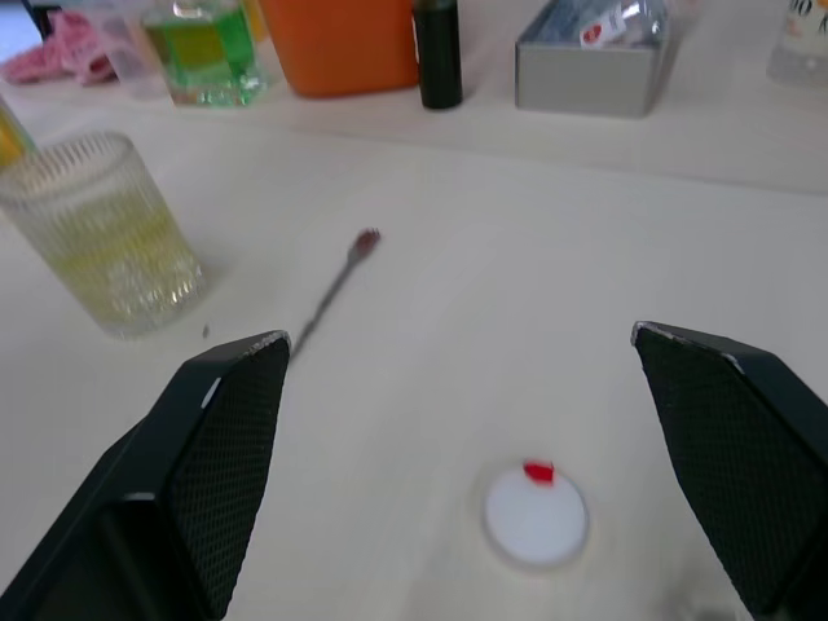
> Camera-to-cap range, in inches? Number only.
7.1
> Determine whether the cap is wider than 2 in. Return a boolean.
false
